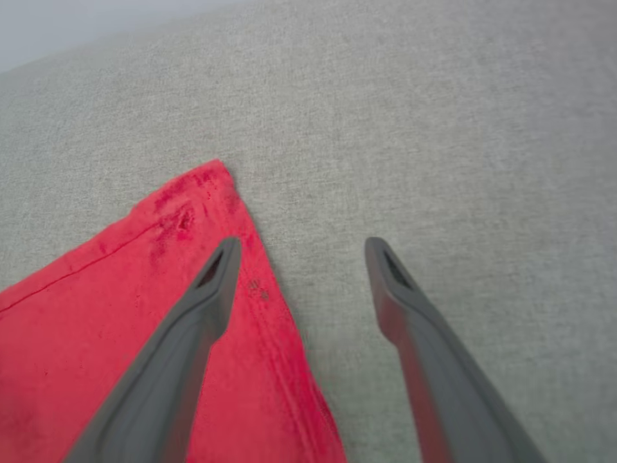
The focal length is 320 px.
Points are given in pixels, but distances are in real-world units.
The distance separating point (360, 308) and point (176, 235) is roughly 108mm.
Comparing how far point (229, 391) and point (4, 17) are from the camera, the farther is point (4, 17).
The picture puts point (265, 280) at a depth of 159mm.
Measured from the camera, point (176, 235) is 174mm away.
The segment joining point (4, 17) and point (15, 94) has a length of 257mm.
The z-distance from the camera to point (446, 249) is 153mm.
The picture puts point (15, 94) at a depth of 289mm.
